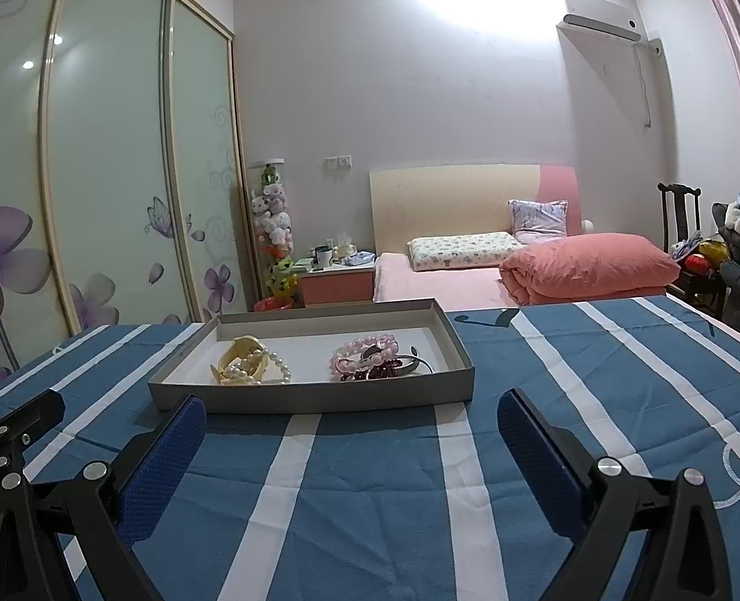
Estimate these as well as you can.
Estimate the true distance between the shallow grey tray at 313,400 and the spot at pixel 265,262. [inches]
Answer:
84.3 in
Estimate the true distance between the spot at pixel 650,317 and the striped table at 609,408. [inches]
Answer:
10.7 in
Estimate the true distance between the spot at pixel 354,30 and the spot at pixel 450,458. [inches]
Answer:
101.8 in
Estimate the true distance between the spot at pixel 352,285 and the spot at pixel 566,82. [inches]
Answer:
84.9 in
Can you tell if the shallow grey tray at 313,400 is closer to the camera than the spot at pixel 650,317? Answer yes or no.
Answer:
yes
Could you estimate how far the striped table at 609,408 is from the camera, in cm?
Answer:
25.5 cm
